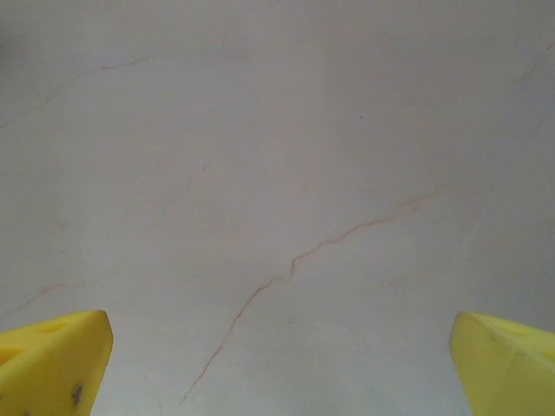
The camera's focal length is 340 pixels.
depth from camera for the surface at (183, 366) about 6.4 inches
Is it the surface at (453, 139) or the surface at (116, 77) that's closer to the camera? the surface at (453, 139)
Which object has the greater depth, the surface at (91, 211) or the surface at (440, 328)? the surface at (91, 211)
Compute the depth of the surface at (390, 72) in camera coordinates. about 10.9 inches
